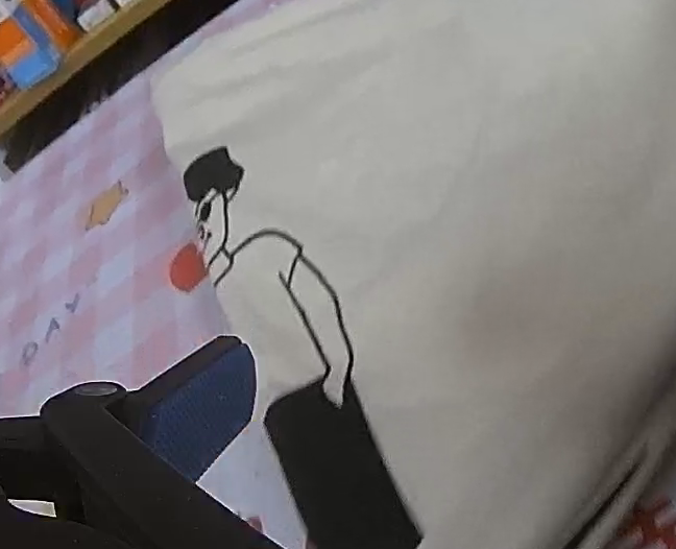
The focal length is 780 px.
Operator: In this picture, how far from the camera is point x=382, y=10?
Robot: 322 millimetres
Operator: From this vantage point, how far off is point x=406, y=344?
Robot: 218 millimetres
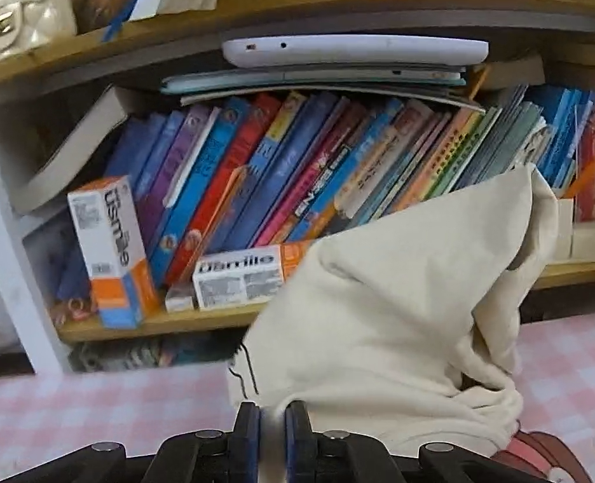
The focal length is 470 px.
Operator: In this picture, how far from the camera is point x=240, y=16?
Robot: 364 millimetres
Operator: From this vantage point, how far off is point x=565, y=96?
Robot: 462 millimetres
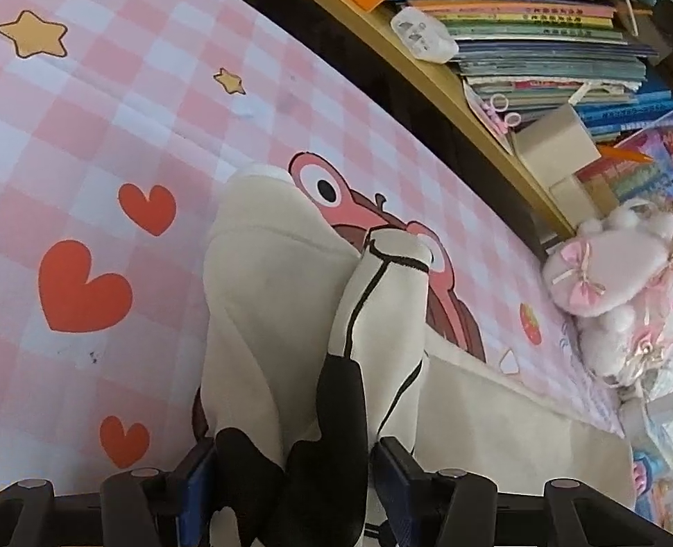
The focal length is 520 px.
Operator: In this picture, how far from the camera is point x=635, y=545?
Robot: 68 millimetres
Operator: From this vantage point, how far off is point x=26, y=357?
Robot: 130 millimetres
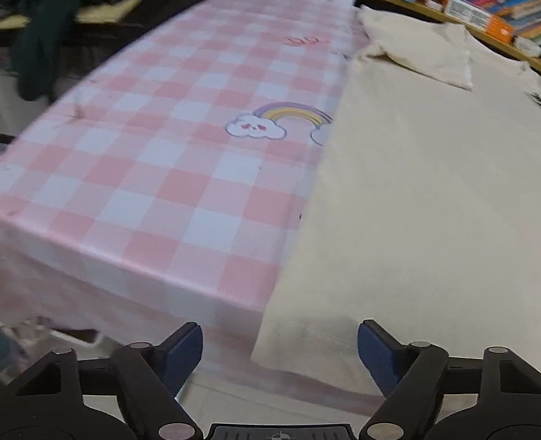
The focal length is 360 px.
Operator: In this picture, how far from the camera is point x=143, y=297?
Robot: 170 millimetres
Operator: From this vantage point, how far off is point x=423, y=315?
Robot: 164 millimetres
